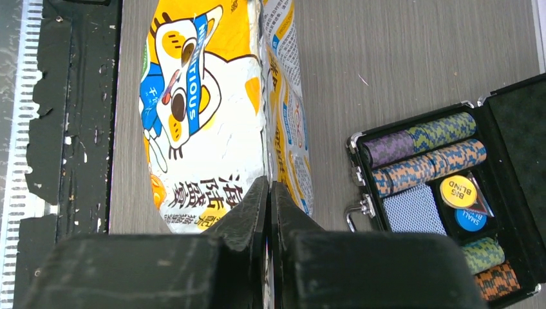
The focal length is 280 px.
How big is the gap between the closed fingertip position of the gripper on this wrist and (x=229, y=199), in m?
0.044

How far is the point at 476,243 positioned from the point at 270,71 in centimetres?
41.1

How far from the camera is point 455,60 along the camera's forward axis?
1.545 ft

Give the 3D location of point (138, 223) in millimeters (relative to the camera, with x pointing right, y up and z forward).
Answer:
(-188, -94, 384)

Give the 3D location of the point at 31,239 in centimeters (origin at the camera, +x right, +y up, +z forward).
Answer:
(-31.9, -11.0, 36.2)

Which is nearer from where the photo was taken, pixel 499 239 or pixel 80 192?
pixel 80 192

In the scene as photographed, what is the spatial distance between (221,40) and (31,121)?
0.359 meters

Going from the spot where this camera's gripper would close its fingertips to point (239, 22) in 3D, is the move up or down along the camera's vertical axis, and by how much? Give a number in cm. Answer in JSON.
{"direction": "up", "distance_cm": 9.9}

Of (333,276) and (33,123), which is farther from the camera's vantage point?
(33,123)

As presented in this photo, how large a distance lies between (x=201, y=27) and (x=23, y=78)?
1.171 ft

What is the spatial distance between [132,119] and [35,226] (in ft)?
0.615

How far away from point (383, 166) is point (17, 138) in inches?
20.12

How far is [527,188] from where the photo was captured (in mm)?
406

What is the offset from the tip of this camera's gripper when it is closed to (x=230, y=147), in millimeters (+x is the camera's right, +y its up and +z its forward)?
(-26, 22, 31)

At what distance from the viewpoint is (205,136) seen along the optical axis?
0.638ft

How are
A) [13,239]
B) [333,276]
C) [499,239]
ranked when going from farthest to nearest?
[499,239] > [13,239] > [333,276]

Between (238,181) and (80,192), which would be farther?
(80,192)

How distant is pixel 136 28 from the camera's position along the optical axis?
0.415 metres

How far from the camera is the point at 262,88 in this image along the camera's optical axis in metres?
0.167

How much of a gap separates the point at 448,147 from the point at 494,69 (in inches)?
7.82

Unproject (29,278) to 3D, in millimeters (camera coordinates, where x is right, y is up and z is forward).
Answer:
(-317, -159, 357)

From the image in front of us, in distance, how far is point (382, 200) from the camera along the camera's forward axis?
0.399 metres

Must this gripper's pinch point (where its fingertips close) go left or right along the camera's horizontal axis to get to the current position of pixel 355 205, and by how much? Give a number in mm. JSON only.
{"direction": "right", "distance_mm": 122}

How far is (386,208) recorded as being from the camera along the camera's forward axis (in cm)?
39.6

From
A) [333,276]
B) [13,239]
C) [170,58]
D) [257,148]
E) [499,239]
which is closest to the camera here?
[333,276]

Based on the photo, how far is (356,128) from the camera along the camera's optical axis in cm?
43.6

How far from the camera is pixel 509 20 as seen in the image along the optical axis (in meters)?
0.493
